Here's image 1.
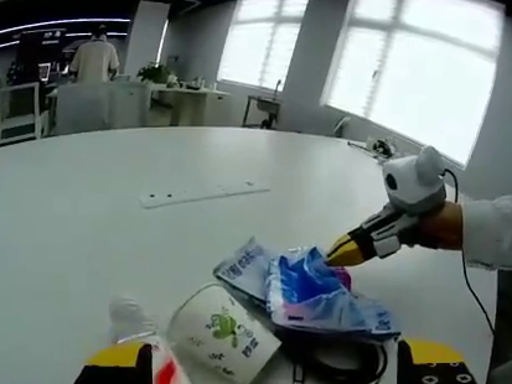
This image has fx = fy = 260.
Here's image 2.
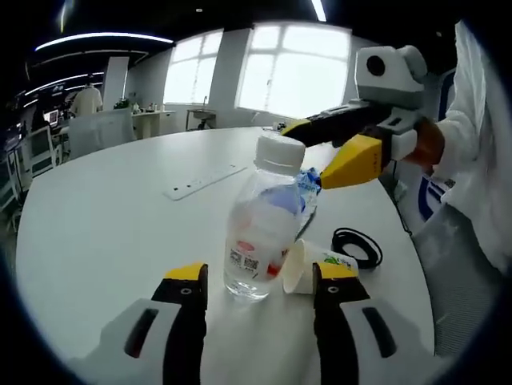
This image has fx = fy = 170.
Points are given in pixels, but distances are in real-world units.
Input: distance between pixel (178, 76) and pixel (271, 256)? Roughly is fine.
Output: about 4531 mm
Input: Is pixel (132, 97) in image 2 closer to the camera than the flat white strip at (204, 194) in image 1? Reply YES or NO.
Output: NO
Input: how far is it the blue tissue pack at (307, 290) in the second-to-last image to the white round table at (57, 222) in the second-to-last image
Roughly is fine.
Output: about 393 mm
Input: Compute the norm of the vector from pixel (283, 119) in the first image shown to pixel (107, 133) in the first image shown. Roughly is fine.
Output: about 2815 mm
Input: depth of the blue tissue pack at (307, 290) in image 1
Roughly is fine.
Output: about 267 mm
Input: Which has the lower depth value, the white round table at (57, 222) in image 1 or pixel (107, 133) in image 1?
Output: the white round table at (57, 222) in image 1
